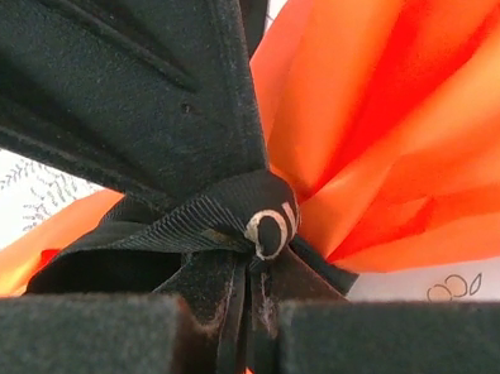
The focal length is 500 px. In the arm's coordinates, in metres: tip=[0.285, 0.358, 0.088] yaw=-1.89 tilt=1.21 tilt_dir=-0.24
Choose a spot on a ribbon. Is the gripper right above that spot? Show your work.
Ribbon: pixel (231, 217)
Going straight down, the gripper lands at: (251, 221)
Gap right in the image ≈ 0.009 m (as if seen from straight overhead; perspective puts the point's pixel left of the landing spot)
Gap up in the image ≈ -0.011 m
Image right, in the arm's axes = (cos(yaw), sin(yaw)) = (cos(-1.89), sin(-1.89)) = (-0.314, -0.949)
Image up, in the arm's axes = (-sin(yaw), cos(yaw)) = (0.949, -0.314)
Move = gap right × image right + gap up × image up = 0.009 × (-0.314, -0.949) + (-0.011) × (0.949, -0.314) = (-0.013, -0.005) m
Target = tip + move = (0.285, 0.358) + (-0.013, -0.005) = (0.272, 0.353) m
Length of the move = √((-0.013)² + (-0.005)²) = 0.014 m
Lined up (within 0.02 m)? 0.014 < 0.02, so yes
